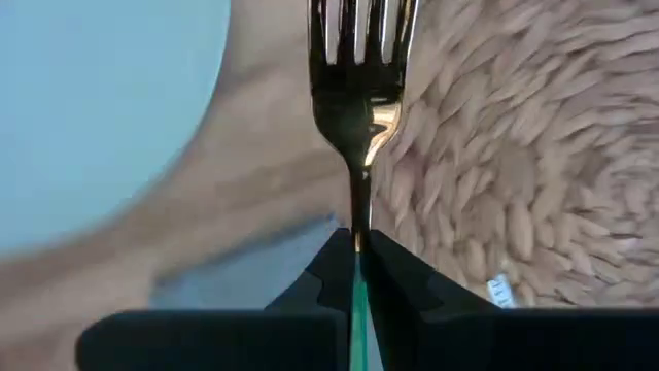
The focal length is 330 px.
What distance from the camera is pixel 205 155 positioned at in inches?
7.63

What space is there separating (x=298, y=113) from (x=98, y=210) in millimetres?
119

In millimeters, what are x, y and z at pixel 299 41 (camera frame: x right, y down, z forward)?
(-19, -86, 194)

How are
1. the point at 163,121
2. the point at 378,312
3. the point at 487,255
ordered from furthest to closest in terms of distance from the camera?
the point at 487,255 > the point at 163,121 > the point at 378,312

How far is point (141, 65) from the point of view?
175mm

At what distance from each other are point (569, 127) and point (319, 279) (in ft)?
0.701

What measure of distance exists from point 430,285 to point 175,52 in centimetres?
17.5

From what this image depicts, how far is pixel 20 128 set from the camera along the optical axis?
6.74 inches

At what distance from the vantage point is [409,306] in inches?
2.46

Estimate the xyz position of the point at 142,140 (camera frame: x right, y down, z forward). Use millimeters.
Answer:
(-101, -26, 177)

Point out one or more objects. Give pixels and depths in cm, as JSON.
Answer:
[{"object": "gold fork", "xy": [358, 93], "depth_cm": 9.1}]

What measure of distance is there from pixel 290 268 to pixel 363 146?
133 millimetres

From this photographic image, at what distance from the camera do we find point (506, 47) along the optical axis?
194 millimetres

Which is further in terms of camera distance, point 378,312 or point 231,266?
point 231,266

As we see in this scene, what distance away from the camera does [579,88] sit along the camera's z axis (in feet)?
0.672

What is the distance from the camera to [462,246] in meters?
0.207

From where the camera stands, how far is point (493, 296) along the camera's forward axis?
212 mm
